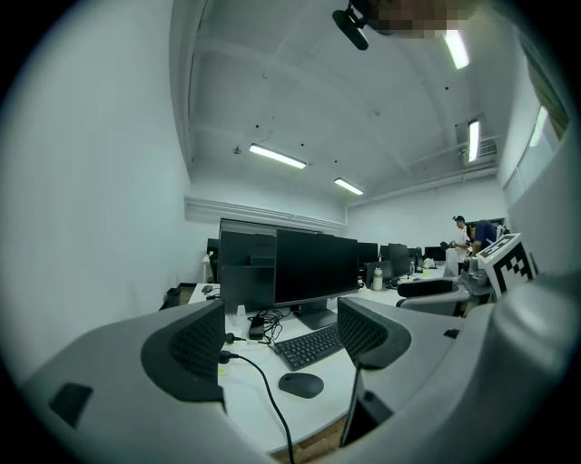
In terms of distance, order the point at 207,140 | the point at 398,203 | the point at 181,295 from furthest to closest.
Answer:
the point at 398,203, the point at 207,140, the point at 181,295

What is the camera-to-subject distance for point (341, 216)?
5.132 meters

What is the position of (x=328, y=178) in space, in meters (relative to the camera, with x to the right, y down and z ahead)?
(1.239, -1.681, 4.016)

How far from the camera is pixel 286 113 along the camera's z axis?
2.039 meters

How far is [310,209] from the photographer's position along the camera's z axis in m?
4.423

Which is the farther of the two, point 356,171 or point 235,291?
point 356,171

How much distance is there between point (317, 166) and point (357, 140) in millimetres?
1260

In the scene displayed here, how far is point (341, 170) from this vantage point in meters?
3.639

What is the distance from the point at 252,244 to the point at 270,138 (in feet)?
9.077

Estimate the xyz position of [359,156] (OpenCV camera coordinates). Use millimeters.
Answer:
(1806, -1913, 2972)

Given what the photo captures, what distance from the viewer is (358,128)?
2188 millimetres

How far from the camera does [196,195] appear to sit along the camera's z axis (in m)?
2.904

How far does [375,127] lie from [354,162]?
1.191 m

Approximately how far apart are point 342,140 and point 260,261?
3129 millimetres

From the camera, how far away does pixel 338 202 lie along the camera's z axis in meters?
5.112

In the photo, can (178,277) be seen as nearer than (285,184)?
Yes

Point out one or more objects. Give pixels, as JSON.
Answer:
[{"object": "mouse", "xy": [300, 383]}]

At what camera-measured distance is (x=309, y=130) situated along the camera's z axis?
2397 mm
